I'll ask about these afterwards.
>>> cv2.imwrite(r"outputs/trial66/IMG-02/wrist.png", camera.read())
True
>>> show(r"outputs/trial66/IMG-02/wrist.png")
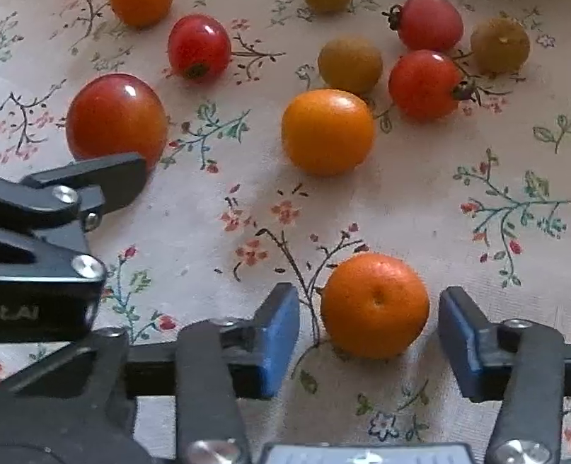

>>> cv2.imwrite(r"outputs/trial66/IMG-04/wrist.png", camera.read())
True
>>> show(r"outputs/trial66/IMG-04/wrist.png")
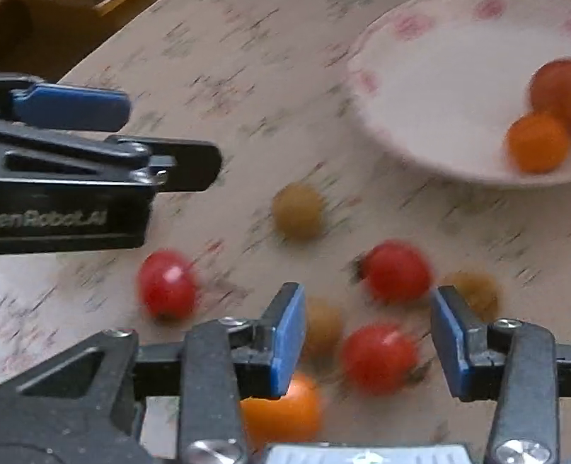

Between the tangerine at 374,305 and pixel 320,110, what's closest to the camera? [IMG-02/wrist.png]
the tangerine at 374,305
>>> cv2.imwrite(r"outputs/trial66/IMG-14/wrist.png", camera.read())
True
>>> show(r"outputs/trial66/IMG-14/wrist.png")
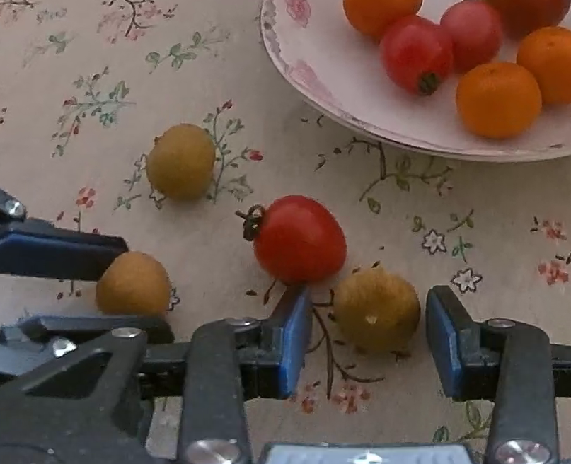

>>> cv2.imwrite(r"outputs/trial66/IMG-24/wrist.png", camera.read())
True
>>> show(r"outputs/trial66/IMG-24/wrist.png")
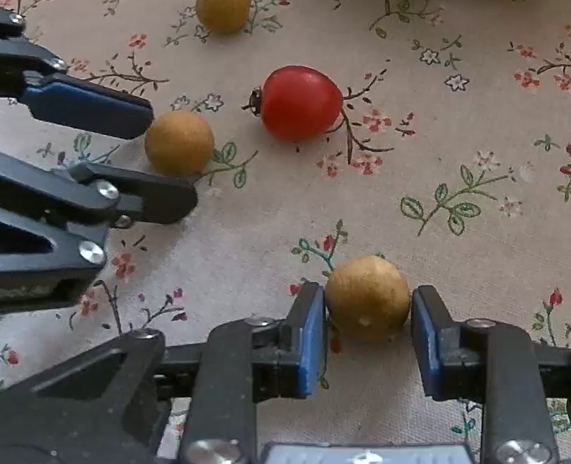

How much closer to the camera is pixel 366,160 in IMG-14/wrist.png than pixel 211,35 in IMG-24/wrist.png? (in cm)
3.7 cm
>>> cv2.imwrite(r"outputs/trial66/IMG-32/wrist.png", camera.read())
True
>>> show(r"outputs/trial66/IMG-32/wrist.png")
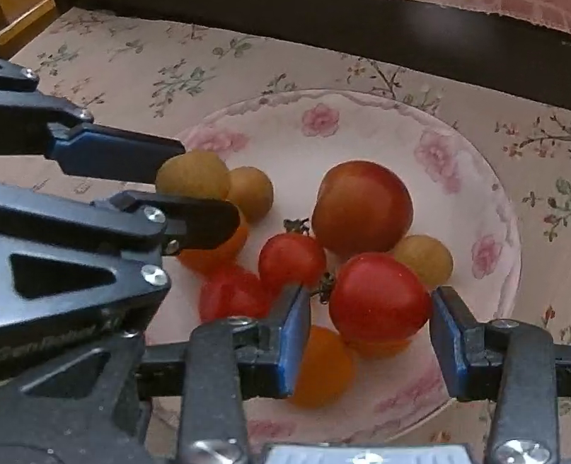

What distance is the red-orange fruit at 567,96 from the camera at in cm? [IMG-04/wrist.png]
23.0 cm
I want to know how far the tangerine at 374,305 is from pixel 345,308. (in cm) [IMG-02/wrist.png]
0.9 cm
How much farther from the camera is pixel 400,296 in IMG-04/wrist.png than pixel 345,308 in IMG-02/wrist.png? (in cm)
7.0 cm
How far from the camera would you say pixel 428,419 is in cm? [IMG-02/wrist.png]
14.9 cm
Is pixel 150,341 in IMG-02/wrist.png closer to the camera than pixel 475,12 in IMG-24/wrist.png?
yes
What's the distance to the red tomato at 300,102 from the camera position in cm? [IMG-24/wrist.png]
18.8 cm
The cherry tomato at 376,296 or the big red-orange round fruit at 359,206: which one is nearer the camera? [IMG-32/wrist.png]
the cherry tomato
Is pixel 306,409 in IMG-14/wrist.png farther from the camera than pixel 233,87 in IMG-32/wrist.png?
no
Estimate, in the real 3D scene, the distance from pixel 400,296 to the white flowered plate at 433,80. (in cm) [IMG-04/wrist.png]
15.2 cm
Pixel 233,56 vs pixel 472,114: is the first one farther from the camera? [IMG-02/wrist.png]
yes
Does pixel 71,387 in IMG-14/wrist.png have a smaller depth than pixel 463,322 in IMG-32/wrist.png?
yes
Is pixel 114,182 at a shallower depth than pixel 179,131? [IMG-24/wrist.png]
yes
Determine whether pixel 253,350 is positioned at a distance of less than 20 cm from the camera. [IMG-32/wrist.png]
yes
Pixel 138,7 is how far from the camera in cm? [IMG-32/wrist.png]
39.7 cm
